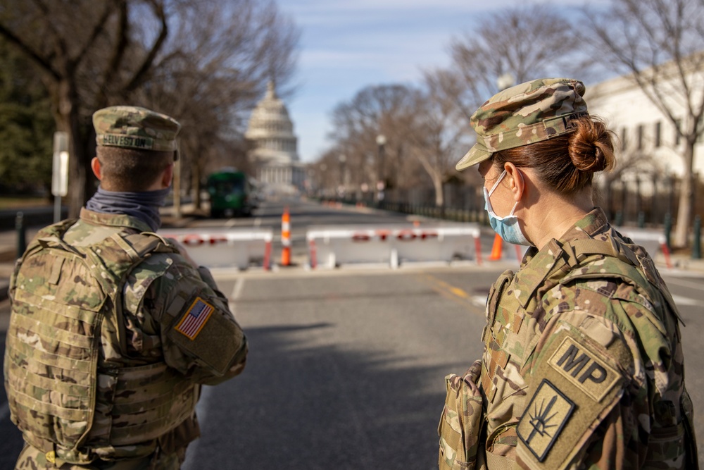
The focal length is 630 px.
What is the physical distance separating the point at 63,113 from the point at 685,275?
15.7m

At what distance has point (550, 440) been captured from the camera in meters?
1.38

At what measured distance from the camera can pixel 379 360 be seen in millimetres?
6629

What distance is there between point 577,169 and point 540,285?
323 millimetres

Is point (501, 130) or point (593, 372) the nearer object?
point (593, 372)

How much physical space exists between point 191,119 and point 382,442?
2736cm

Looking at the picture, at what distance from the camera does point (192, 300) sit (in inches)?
89.1

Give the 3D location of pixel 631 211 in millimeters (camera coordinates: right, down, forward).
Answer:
(12815, -1064, 28938)

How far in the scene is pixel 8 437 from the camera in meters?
4.72

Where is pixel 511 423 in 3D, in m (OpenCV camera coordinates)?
(0.41, 0.48, 1.62)

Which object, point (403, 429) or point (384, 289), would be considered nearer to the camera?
point (403, 429)

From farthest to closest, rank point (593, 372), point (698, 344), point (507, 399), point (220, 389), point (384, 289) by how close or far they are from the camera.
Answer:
point (384, 289)
point (698, 344)
point (220, 389)
point (507, 399)
point (593, 372)

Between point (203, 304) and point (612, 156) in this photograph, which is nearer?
point (612, 156)

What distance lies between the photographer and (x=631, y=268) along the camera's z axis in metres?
1.52

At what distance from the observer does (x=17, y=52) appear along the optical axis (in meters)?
27.0

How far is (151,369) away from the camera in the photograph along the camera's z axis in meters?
2.28

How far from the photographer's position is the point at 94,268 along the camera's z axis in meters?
2.19

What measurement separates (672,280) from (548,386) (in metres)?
12.8

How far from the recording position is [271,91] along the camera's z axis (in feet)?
104

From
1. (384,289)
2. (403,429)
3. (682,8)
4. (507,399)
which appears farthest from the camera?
(682,8)

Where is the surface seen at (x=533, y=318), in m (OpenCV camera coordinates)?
(0.45, 0.21, 1.56)

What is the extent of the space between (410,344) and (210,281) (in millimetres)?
5002

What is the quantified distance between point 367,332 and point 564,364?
6.61 meters
